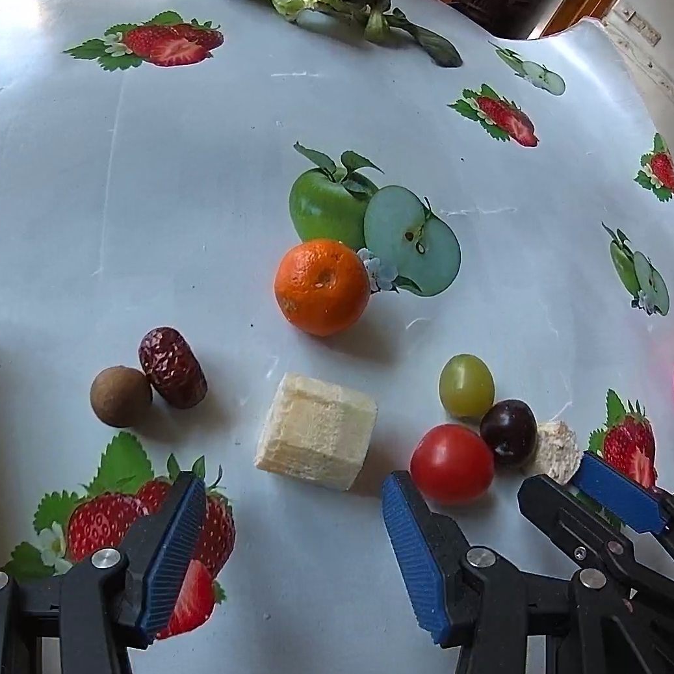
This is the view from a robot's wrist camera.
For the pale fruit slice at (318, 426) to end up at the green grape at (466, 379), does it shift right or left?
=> Right
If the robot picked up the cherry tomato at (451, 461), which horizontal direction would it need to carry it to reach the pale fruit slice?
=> Left
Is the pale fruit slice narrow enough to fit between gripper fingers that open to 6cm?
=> Yes
